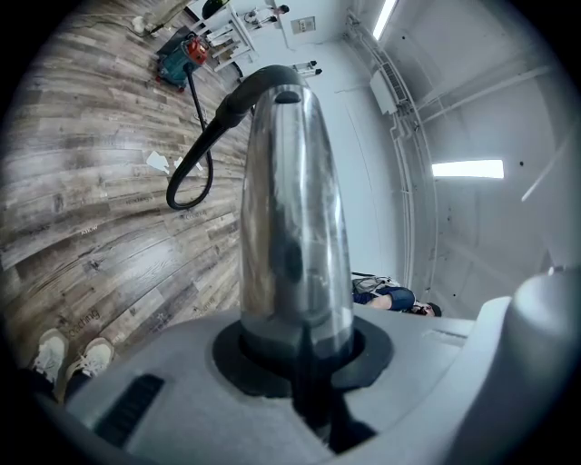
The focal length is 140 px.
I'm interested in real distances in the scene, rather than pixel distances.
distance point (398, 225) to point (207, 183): 13 ft.
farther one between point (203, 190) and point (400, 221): Point (400, 221).
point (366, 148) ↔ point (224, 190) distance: 10 ft.
